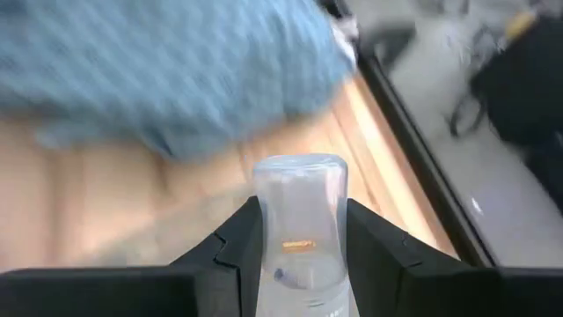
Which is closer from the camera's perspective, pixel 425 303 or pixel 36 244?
pixel 425 303

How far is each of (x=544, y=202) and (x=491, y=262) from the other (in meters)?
2.046

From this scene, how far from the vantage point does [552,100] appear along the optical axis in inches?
62.29

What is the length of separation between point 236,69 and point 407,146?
210 mm

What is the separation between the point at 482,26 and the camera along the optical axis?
272.9 centimetres

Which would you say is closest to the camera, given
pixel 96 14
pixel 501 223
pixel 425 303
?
pixel 425 303

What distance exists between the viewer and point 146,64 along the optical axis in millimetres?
160

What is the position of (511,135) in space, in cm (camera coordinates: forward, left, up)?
(178.3, -146.7, 15.8)

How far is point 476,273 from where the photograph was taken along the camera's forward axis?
0.144ft

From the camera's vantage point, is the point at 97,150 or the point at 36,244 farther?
the point at 97,150

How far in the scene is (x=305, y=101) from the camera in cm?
25.5

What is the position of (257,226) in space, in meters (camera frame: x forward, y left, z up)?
(0.082, 0.006, -0.019)

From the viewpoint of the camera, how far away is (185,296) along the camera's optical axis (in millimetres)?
36

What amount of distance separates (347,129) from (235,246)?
0.818ft

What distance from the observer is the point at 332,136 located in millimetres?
285

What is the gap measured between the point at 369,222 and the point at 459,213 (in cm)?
23.2

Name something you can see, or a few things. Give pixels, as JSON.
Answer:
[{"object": "clear vial", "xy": [299, 230]}]

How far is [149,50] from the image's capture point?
161mm
